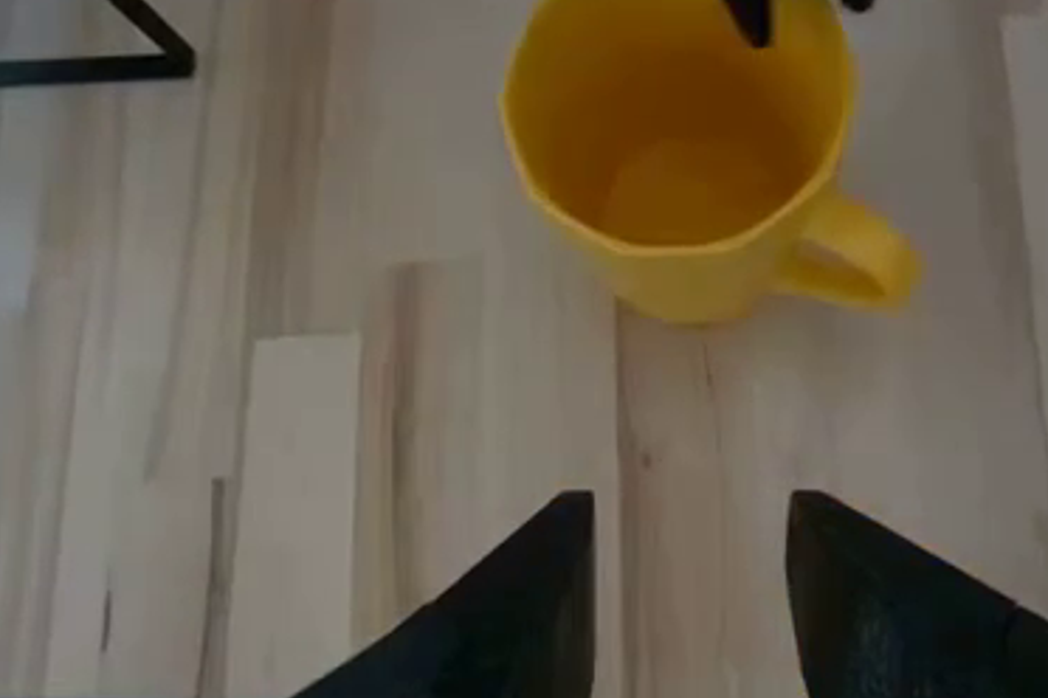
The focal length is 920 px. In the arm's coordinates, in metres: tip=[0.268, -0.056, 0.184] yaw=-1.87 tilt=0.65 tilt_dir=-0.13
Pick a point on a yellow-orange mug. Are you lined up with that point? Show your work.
Yellow-orange mug: pixel (677, 130)
Going straight down, the gripper lands at: (736, 615)
Offset right in the image ~ -0.013 m
Offset up in the image ~ 0.155 m
Image right, in the arm's axes = (cos(yaw), sin(yaw)) = (cos(-1.87), sin(-1.87)) = (-0.295, -0.956)
Image up, in the arm's axes = (-sin(yaw), cos(yaw)) = (0.956, -0.295)
Move = offset right * image right + offset up * image up = -0.013 * (-0.295, -0.956) + 0.155 * (0.956, -0.295) = (0.152, -0.033) m
New position = tip + move = (0.268, -0.056) + (0.152, -0.033) = (0.420, -0.089) m
Length of the move = sqrt(0.152**2 + (-0.033)**2) = 0.156 m
Lined up (within 0.02 m)? 0.156 >= 0.02, so no
